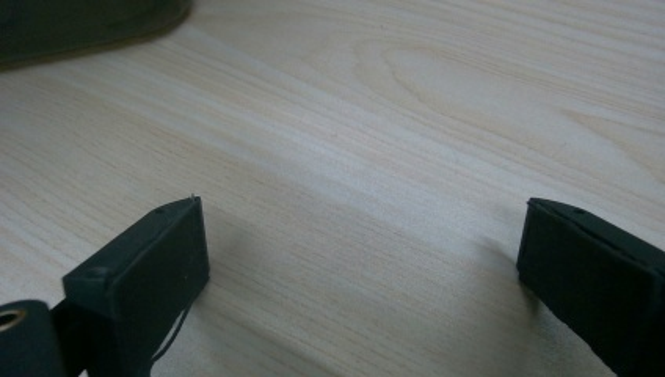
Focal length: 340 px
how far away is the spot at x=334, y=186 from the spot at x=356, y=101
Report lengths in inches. About 1.5 inches
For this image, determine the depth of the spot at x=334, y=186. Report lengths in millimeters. About 111 millimeters
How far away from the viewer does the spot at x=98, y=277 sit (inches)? About 2.0 inches
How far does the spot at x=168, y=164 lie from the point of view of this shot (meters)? About 0.115 meters
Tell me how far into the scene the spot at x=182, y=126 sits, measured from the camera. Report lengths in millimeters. About 122 millimeters
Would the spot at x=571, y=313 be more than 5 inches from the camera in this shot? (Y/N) N
